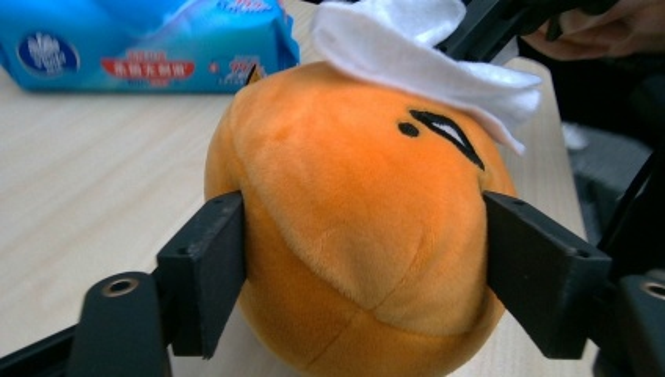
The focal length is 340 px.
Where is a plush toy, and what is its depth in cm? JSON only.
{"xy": [356, 156], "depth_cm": 7.5}
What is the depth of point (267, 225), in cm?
7.9
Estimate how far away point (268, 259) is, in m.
0.08
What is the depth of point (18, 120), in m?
0.23
